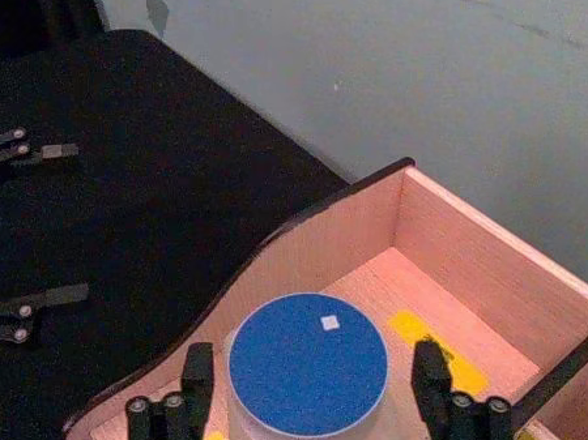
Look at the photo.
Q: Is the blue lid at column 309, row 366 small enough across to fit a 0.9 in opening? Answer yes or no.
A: no
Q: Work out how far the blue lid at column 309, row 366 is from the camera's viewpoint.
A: 16.3 cm
